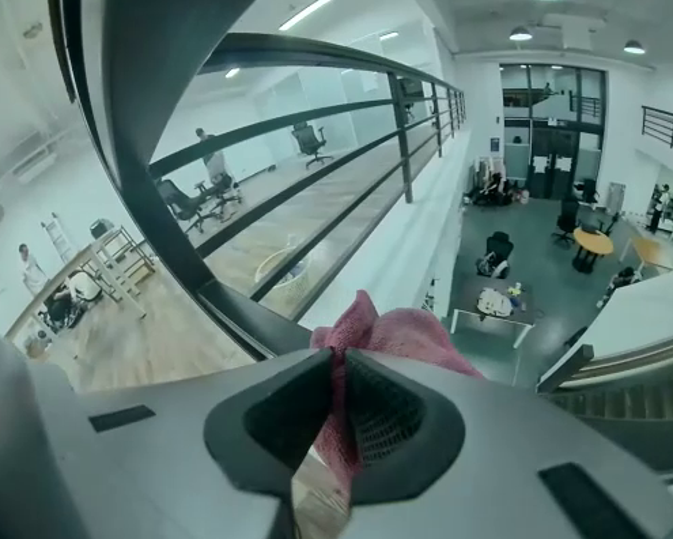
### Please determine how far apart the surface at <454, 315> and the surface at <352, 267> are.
The distance is about 2.94 meters.

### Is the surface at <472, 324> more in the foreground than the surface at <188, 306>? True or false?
False.

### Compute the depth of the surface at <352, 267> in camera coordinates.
About 1.02 meters.

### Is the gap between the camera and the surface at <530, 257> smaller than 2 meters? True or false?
False.

